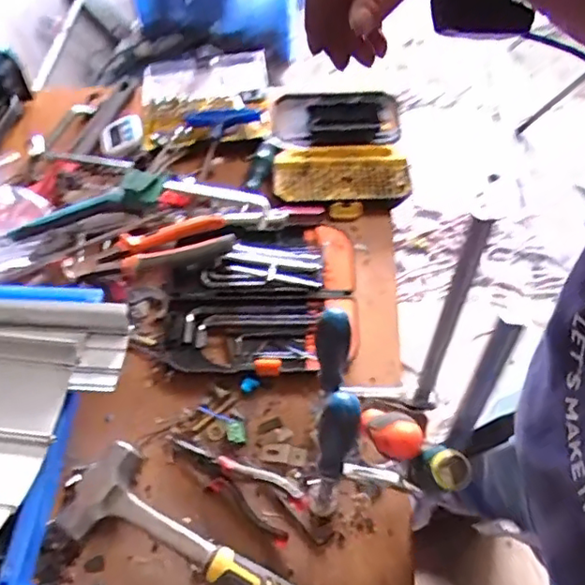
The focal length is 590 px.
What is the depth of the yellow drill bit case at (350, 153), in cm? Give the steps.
Edge pixels: (272, 169), (409, 170)
True span across the line of sight ≈ 19.3 cm
Span in the image = sqrt((409 - 272)^2 + (170 - 169)^2) = 137 px
Distance = focal length * true span / span in the image = 590 * 19.3 / 137 = 83.1 cm
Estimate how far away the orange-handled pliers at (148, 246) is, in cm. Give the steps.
Edge pixels: (66, 274), (234, 237)
True span across the line of sight ≈ 20.7 cm
Span in the image = sqrt((234 - 66)^2 + (274 - 237)^2) = 172 px
Distance = focal length * true span / span in the image = 590 * 20.7 / 172 = 71.0 cm
